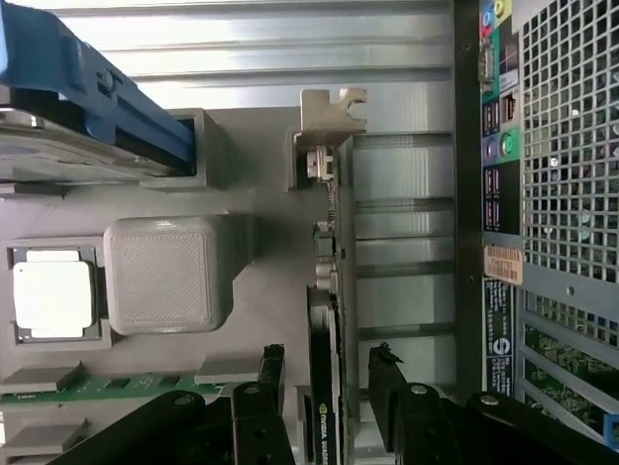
[request] i need the depth for the drive @ [83, 83]
[inches]
[reply] 4 inches
[request] depth from camera for the spot at [417, 266]
[inches]
[reply] 10 inches
[request] closest to cam between the gpu @ [326, 322] and the bracket @ [333, 113]?
[reply] The bracket
[request] Which is at less depth: the spot at [385, 33] or the spot at [115, 223]?
[reply] The spot at [115, 223]
